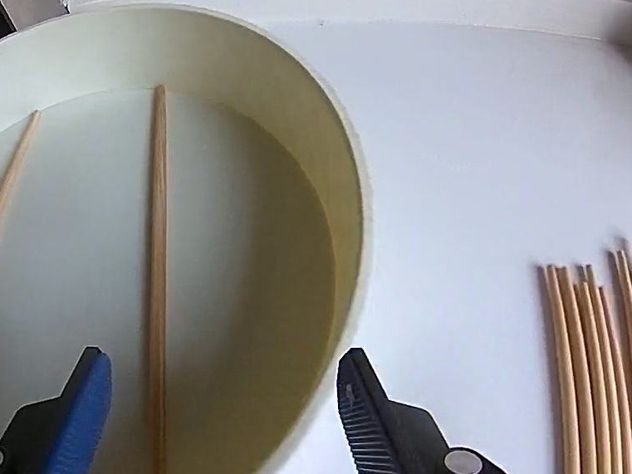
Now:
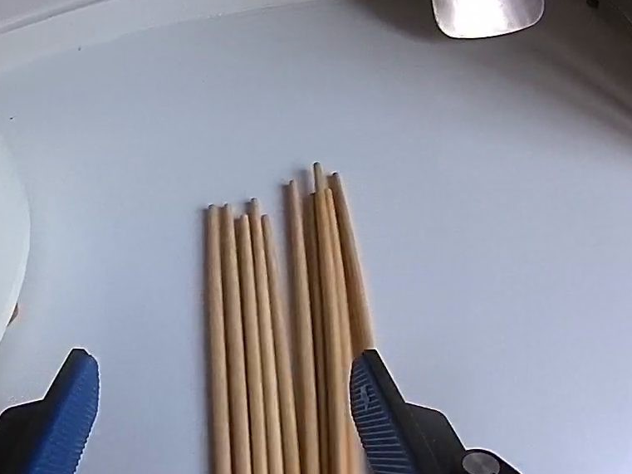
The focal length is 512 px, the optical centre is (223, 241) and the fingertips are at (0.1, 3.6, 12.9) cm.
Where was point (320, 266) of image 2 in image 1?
out of view
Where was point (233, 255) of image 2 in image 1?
[578, 325]
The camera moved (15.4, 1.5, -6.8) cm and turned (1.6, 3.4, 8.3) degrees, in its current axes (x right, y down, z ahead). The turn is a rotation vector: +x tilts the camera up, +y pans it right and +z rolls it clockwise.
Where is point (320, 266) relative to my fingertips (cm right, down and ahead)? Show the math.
Same point in image 1: out of view, so can't triangulate
Depth by eye ≈ 25.5 cm
Right of the camera = (x − centre x) × depth / focal length = (320 − 223) × 25.5 / 512 = 4.8 cm
Down from the camera = (y − centre y) × depth / focal length = (266 − 241) × 25.5 / 512 = 1.2 cm
Offset = (right, down, depth) − fingertips = (4.8, 1.2, 25.5) − (0.1, 3.6, 12.9) = (4.7, -2.4, 12.6) cm
Between the fingers? no
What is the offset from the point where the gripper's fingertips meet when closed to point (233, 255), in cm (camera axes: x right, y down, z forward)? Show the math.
Same point in image 1: (578, 325)
Lens distortion: too large to triangulate
Depth by eye ≈ 27.3 cm
Right of the camera = (x − centre x) × depth / focal length = (233 − 223) × 27.3 / 512 = 0.5 cm
Down from the camera = (y − centre y) × depth / focal length = (255 − 241) × 27.3 / 512 = 0.7 cm
Offset = (right, down, depth) − fingertips = (0.5, 0.7, 27.3) − (0.1, 3.6, 12.9) = (0.4, -2.9, 14.4) cm
Between the fingers? no
